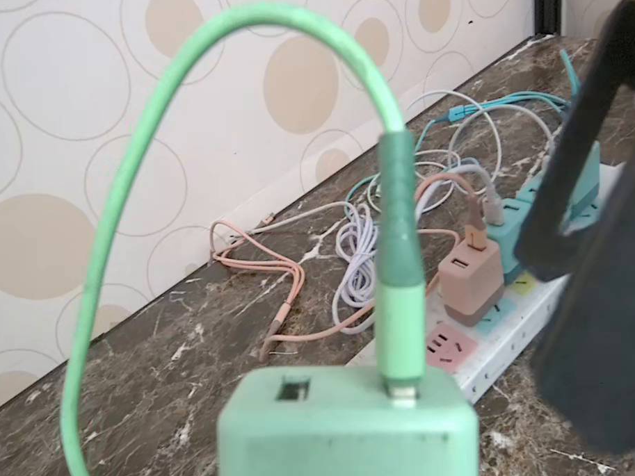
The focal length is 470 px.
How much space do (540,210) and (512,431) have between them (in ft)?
0.64

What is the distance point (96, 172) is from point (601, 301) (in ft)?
1.70

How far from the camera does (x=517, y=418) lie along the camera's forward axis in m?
0.29

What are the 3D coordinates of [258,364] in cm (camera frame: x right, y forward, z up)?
(-5.1, 40.6, -10.5)

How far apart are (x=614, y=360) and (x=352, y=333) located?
0.34 m

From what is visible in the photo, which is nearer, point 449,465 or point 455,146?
point 449,465

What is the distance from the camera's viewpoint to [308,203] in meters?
0.57

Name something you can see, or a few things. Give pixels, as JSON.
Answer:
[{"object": "looping green cable", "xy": [113, 210]}]

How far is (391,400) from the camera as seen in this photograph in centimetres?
6.9

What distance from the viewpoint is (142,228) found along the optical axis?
1.777ft

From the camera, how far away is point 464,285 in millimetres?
299

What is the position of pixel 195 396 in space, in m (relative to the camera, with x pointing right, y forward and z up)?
(-0.105, 0.402, -0.130)

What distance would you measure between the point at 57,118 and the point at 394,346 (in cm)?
48.8

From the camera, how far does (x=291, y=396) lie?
2.95 inches

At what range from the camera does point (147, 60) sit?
0.49 metres

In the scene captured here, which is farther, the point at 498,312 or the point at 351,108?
the point at 351,108

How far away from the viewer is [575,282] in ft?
0.20

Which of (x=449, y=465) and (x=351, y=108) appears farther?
(x=351, y=108)
